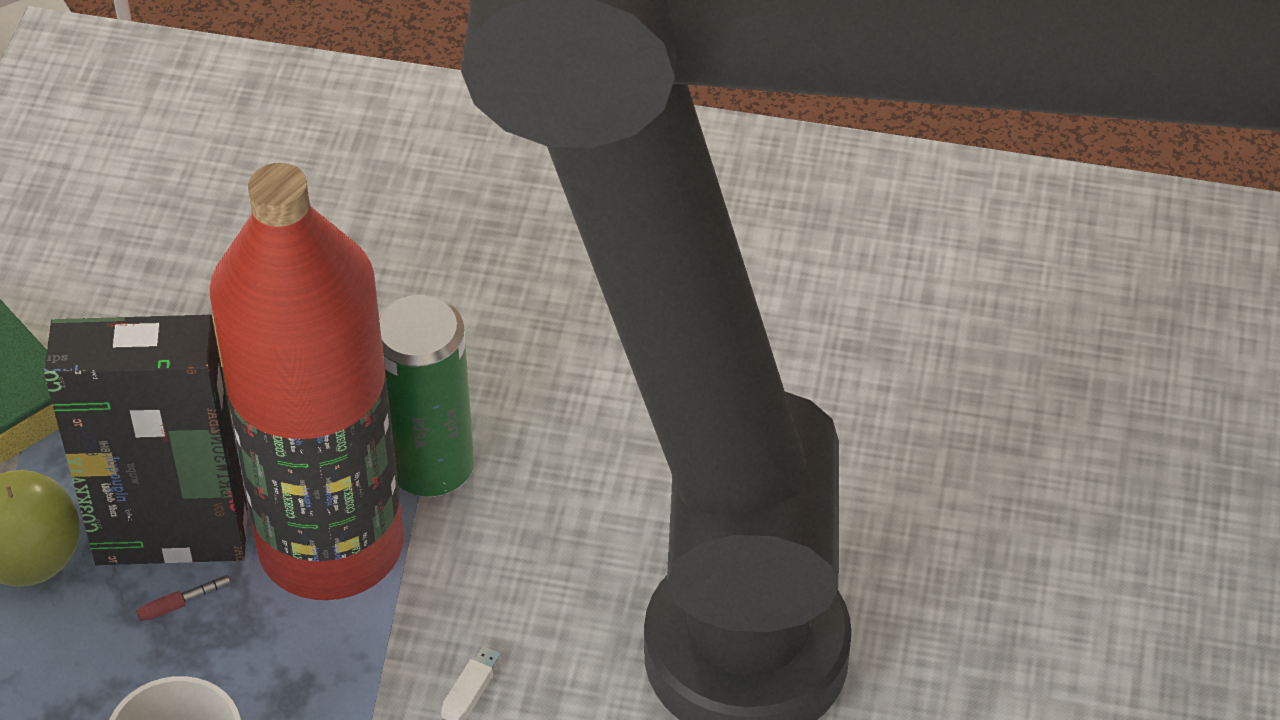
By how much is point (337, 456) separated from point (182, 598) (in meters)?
0.161

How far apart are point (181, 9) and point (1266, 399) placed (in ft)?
4.737

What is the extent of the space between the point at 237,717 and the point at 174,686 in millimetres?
43

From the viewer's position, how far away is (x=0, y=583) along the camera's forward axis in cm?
160.4

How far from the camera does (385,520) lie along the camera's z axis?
61.90 inches

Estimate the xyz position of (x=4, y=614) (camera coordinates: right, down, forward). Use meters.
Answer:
(-0.373, 0.149, 1.590)

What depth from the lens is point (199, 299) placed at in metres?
1.747

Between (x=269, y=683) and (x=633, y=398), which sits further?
(x=633, y=398)

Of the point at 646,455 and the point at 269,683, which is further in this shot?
the point at 646,455

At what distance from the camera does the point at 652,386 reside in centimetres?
134.0

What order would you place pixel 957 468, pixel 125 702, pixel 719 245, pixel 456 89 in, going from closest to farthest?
pixel 719 245, pixel 125 702, pixel 957 468, pixel 456 89

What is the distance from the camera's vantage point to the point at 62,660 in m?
1.570

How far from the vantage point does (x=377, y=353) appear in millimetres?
1474

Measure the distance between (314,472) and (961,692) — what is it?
0.391 metres

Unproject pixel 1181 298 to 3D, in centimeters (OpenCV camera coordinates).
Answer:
(34.9, -4.0, 174.9)

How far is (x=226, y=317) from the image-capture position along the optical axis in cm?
142.5

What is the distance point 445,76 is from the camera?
1877 millimetres

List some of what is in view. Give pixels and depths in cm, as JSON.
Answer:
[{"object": "box", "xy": [148, 438], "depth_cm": 152.0}, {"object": "USB stick", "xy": [470, 685], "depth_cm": 155.0}]
